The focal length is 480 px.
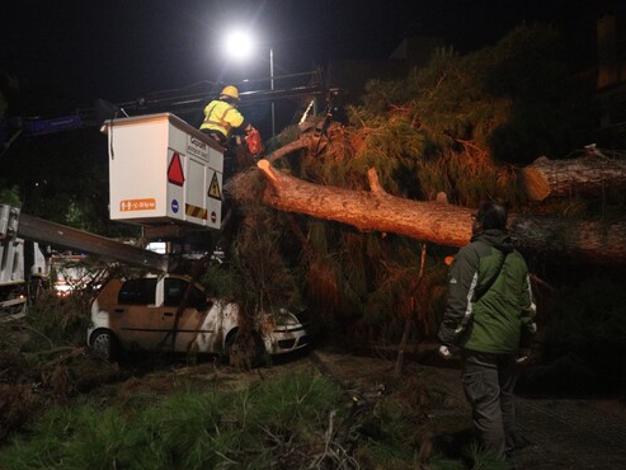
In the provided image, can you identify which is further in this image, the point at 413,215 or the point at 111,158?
the point at 413,215

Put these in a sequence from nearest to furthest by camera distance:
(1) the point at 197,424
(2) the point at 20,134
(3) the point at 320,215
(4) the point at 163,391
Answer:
(1) the point at 197,424
(4) the point at 163,391
(3) the point at 320,215
(2) the point at 20,134

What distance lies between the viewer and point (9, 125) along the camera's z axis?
343 inches

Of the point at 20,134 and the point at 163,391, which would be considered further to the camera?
the point at 20,134

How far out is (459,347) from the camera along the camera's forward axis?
3047 mm

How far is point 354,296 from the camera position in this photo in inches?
256

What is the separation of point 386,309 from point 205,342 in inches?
102

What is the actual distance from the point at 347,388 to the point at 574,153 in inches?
171

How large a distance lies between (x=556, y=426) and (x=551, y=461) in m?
0.75

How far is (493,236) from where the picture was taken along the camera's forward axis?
3.10m

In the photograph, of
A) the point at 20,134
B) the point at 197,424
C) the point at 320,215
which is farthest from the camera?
the point at 20,134

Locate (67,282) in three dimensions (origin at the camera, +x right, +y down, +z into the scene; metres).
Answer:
(-3.33, 0.65, 6.37)

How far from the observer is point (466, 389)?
10.1 ft

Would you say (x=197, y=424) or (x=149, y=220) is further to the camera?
(x=149, y=220)

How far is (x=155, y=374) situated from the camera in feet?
20.1

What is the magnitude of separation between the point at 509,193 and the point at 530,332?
286 centimetres

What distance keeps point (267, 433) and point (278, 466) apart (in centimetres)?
29

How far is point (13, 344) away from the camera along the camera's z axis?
468 centimetres

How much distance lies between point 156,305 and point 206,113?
2881 millimetres

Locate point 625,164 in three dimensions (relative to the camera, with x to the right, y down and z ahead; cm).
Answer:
(312, -70, 501)

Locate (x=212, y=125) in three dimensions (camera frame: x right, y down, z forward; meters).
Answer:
(-1.27, -1.38, 6.03)

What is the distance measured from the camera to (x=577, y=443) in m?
3.58

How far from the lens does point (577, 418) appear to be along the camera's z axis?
13.5 feet
